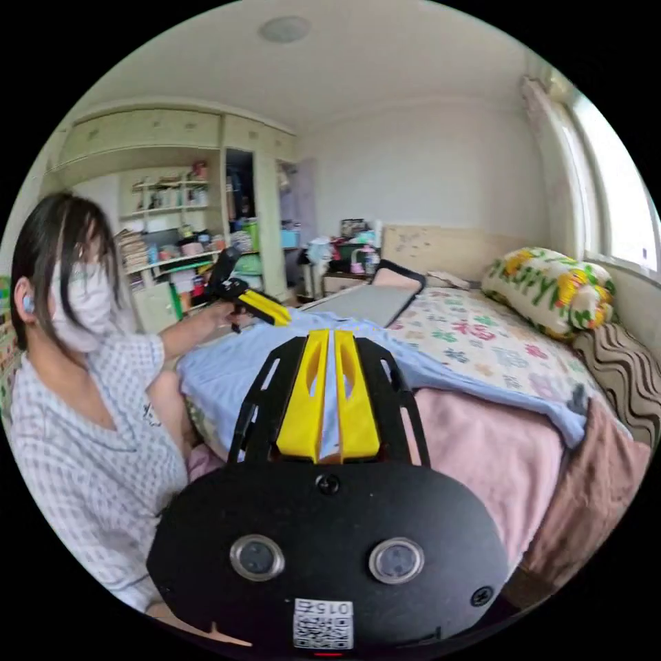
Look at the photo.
Which is farther from the spot the photo was taken from, the spot at pixel (216, 178) or the spot at pixel (289, 160)?
1. the spot at pixel (289, 160)
2. the spot at pixel (216, 178)
Answer: 1
Which is farther from the spot the photo was taken from, the spot at pixel (357, 303) or the spot at pixel (222, 441)?
1. the spot at pixel (222, 441)
2. the spot at pixel (357, 303)
Answer: 2
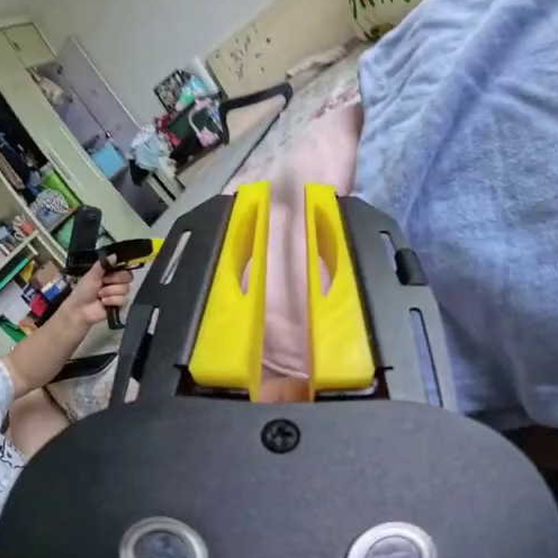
Which is farther from the spot the photo was taken from, the spot at pixel (233, 10) or the spot at pixel (339, 461)?
1. the spot at pixel (339, 461)
2. the spot at pixel (233, 10)
Answer: 2
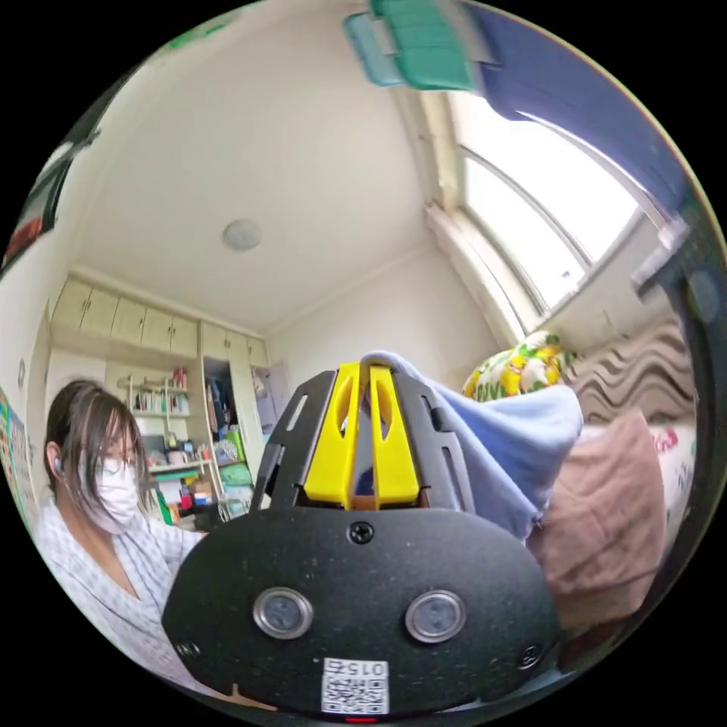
Which is farther from the spot the photo was taken from, the spot at pixel (185, 481) or the spot at pixel (262, 404)?
1. the spot at pixel (262, 404)
2. the spot at pixel (185, 481)
Answer: 1
